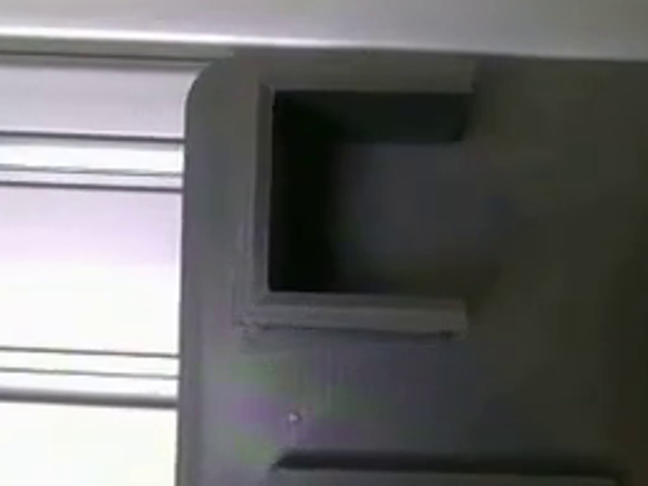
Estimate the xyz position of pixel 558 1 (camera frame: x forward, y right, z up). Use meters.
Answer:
(0.184, 0.042, 0.043)

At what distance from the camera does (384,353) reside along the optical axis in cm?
17.4

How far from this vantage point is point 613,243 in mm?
175

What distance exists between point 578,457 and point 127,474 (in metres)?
0.082

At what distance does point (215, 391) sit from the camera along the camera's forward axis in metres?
0.174

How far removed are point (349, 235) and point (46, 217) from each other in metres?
0.056

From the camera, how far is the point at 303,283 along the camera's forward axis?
175mm

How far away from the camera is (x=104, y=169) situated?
0.188 m

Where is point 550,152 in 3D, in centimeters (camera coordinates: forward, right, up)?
(17.7, 4.0, 1.6)

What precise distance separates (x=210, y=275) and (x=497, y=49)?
0.066 meters

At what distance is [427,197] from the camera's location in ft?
0.580

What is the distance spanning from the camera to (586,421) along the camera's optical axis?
17.2cm

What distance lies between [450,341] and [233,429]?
0.041m

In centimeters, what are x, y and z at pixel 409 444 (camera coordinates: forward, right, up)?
(17.2, 1.5, -3.5)

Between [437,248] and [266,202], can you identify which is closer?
[266,202]

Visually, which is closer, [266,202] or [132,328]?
[266,202]

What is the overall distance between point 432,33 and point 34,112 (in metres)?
0.074

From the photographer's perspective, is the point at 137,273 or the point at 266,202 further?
the point at 137,273

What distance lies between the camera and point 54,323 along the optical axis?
185 mm

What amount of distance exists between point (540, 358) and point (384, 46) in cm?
6.3

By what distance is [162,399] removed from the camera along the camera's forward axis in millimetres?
184
